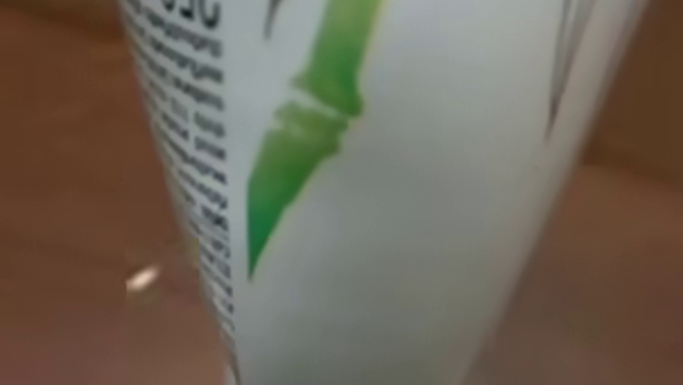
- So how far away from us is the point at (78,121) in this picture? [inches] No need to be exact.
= 20
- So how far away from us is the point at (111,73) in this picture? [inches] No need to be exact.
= 21
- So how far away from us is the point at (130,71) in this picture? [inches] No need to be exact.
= 21
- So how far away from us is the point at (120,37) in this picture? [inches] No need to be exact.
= 21
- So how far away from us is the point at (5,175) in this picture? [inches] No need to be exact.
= 19
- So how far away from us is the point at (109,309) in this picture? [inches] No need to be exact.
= 17
